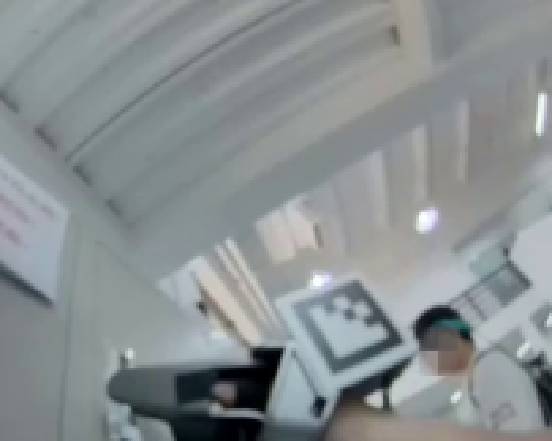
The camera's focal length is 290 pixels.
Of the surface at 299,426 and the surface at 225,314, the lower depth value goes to the surface at 299,426.
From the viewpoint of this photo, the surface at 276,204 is 1502 mm away.
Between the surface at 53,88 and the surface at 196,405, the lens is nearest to the surface at 196,405.
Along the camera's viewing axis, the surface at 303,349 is 153 mm out.
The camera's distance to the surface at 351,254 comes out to 6379 mm.
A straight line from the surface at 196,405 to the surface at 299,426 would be 61 mm long.
